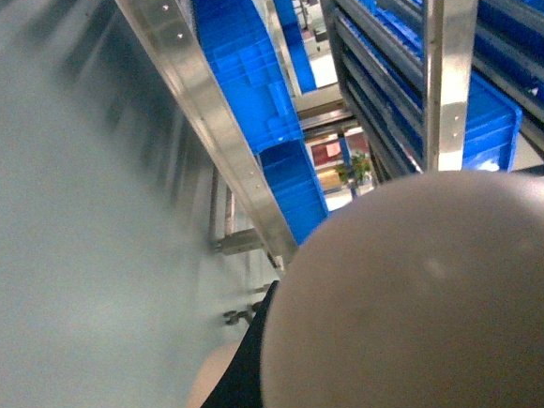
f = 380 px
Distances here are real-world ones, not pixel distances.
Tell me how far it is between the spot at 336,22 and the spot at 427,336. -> 186 centimeters.
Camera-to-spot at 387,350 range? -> 7 centimeters.
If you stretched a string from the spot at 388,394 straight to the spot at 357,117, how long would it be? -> 194 centimeters.
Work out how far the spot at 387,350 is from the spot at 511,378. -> 2 centimeters.
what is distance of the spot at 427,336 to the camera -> 7 centimeters.
